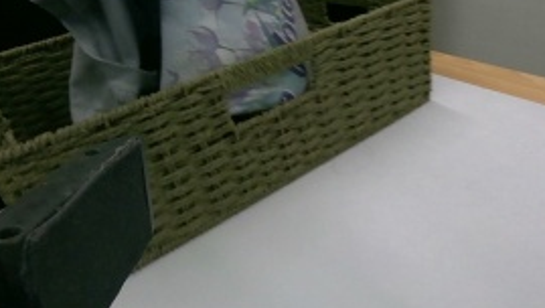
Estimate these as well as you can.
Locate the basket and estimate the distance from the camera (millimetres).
(219, 144), 334 millimeters
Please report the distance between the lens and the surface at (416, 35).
Approx. 405 millimeters
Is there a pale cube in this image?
No
